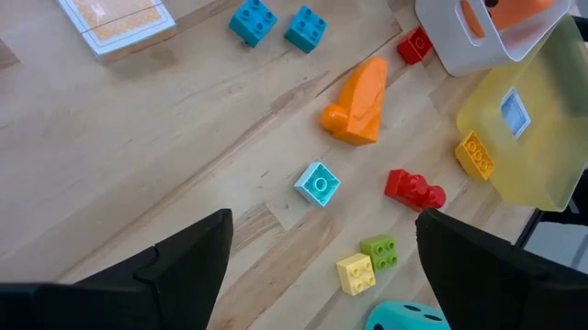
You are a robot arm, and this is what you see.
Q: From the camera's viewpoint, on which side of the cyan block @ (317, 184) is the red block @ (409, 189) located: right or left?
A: right
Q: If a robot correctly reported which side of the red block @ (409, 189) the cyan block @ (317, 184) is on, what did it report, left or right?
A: left
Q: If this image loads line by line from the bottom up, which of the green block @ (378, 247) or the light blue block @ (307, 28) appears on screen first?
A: the green block
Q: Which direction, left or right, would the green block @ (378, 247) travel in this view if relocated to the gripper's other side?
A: left
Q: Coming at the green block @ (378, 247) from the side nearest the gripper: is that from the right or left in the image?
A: left
